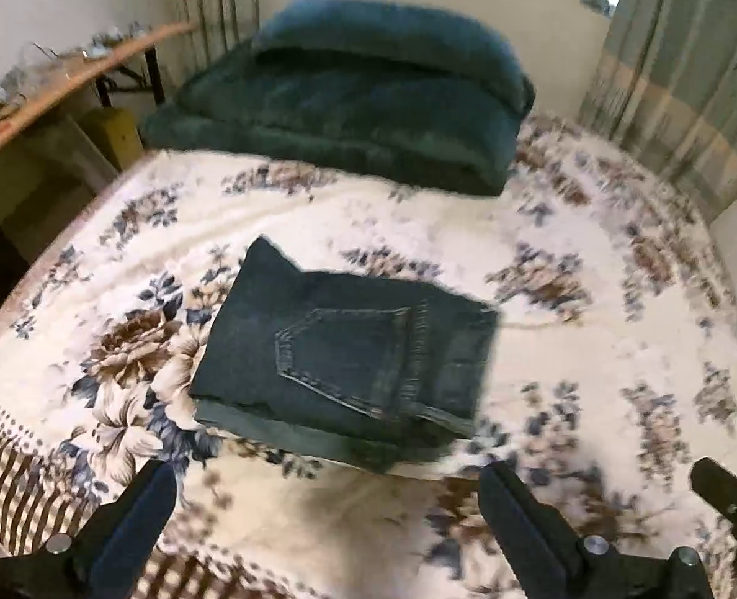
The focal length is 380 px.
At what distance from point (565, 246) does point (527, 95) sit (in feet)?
2.13

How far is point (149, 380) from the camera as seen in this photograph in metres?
0.47

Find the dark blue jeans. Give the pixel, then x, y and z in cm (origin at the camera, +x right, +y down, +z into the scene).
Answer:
[346,360], at (-2.1, 5.7, 35.8)

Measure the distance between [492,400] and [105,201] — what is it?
0.92m

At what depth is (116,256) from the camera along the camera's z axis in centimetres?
60.5

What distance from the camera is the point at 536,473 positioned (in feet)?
1.53

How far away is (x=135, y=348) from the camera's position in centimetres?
49.2

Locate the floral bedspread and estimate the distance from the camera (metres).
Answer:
(569,366), 0.583 metres

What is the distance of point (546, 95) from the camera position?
1.30 meters

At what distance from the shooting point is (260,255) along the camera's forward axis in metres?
0.45

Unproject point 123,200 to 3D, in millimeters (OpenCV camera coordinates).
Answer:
(-546, -249, 724)

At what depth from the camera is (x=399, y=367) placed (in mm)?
346

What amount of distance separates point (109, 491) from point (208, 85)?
909mm

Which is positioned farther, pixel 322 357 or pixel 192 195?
pixel 192 195

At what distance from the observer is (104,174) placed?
47.82 inches

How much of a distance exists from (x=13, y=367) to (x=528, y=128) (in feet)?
4.71

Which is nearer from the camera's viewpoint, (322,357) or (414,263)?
(322,357)

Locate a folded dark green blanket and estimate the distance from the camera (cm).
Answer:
[358,99], 75.3 cm

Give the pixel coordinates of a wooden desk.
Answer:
(30,112)

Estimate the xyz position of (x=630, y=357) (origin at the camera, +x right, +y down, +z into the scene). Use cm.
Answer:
(52.2, 9.2, 61.7)
